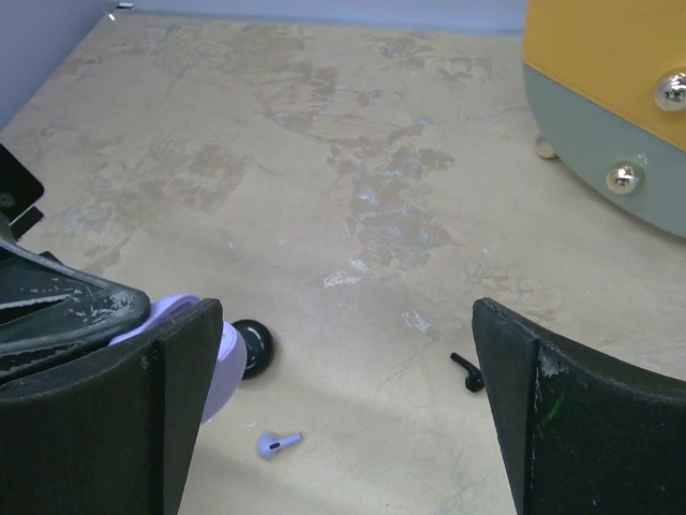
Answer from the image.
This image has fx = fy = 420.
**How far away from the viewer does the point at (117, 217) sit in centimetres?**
~45.2 cm

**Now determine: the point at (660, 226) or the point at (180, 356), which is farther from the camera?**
the point at (660, 226)

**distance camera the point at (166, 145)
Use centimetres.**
~49.0 cm

